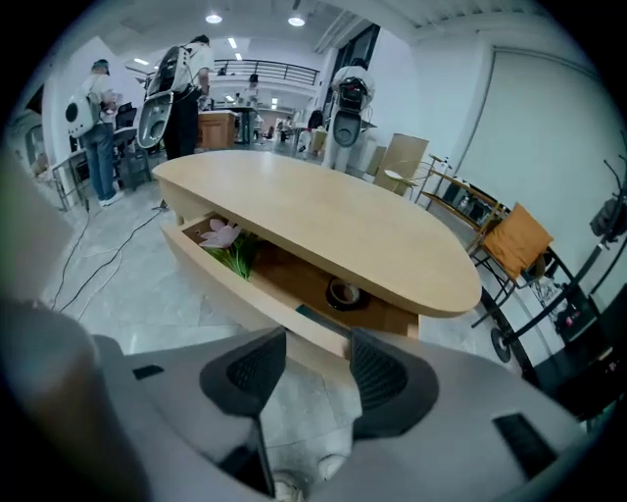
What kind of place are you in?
I'm in a bright, white-walled indoor workspace with a shiny tiled floor.
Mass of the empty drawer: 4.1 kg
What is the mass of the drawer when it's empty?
The empty drawer has a mass of 4.1 kg.
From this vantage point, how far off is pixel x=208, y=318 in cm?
42.9 cm
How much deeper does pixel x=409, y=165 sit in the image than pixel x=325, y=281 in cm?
124.0 cm
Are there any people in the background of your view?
Yes, several people are standing in the background.
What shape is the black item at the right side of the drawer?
Round, like a ring
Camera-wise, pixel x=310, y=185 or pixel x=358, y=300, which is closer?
pixel x=358, y=300
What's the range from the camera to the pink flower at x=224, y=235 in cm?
19.0 cm
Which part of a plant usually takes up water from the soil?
The roots usually take up water from the soil.
